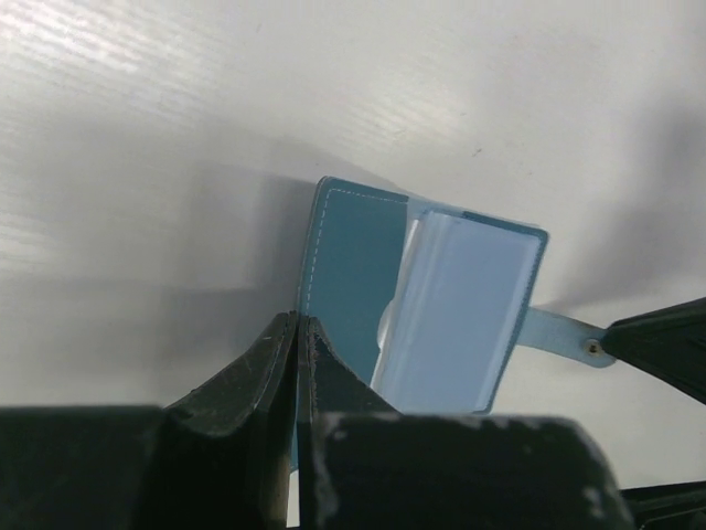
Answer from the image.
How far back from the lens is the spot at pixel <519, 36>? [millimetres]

211

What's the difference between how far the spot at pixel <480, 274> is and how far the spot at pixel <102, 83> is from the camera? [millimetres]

86

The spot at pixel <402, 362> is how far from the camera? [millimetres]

216

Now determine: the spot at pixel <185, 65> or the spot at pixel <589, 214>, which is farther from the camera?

spot at pixel <589, 214>

